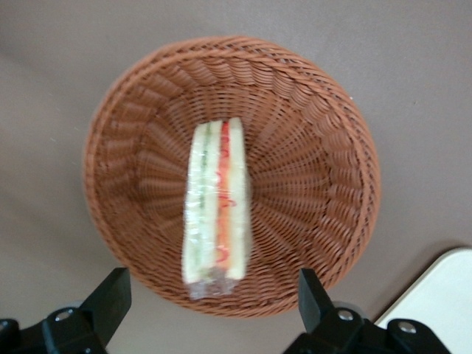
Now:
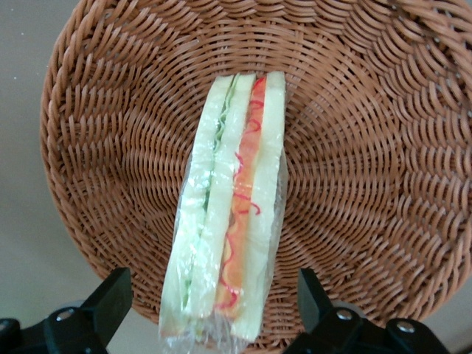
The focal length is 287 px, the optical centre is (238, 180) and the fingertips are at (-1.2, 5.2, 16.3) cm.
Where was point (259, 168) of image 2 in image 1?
[231, 179]
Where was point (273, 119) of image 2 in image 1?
[236, 148]
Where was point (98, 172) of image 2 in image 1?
[121, 198]
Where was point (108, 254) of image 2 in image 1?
[135, 257]
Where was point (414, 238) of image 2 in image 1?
[342, 211]
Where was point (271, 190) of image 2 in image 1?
[240, 191]
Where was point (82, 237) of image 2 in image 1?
[116, 246]
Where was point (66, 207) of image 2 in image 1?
[103, 225]
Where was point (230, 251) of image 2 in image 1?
[221, 229]
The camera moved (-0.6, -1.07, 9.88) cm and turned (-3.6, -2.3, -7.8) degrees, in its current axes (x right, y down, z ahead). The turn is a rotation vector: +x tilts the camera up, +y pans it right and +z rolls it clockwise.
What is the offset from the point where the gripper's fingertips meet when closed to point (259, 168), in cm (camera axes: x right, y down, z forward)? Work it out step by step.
Same point in image 1: (231, 179)
Lens distortion: small
Without the rotation = (231, 179) rotated by (3.6, 2.3, 7.8) degrees = (244, 161)
Shift in x = 244 − 259 = -15 px
Pixels from centre = 244 − 238 = 6 px
Depth = (focal length × move right − pixels from centre × move ahead) ÷ shift = (287 × (-0.6) − 6 × 9.88) ÷ (-15) = (-172.2 − 59.28) ÷ (-15) = -231.48 ÷ (-15) = 15.4 cm
Right of the camera = (x − centre x) × depth ÷ focal length = (259 − 238) × 15.4 ÷ 287 = 1.1 cm
Down from the camera = (y − centre y) × depth ÷ focal length = (168 − 180) × 15.4 ÷ 287 = -0.6 cm
From the fingertips = (right, down, depth) − fingertips = (1.1, -0.6, 15.4) − (-1.2, 5.2, 16.3) = (2.3, -5.8, -0.9) cm
Between the fingers? no
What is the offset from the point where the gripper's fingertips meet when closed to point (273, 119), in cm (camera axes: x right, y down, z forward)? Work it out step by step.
Same point in image 1: (236, 148)
Lens distortion: small
Without the rotation = (236, 148) rotated by (3.6, 2.3, 7.8) degrees = (253, 130)
Shift in x = 253 − 273 = -20 px
Pixels from centre = 253 − 238 = 15 px
Depth = (focal length × move right − pixels from centre × move ahead) ÷ shift = (287 × (-0.6) − 15 × 9.88) ÷ (-20) = (-172.2 − 148.2) ÷ (-20) = -320.4 ÷ (-20) = 16.0 cm
Right of the camera = (x − centre x) × depth ÷ focal length = (273 − 238) × 16.0 ÷ 287 = 2.0 cm
Down from the camera = (y − centre y) × depth ÷ focal length = (119 − 180) × 16.0 ÷ 287 = -3.4 cm
From the fingertips = (right, down, depth) − fingertips = (2.0, -3.4, 16.0) − (-1.2, 5.2, 16.3) = (3.2, -8.6, -0.3) cm
Between the fingers? no
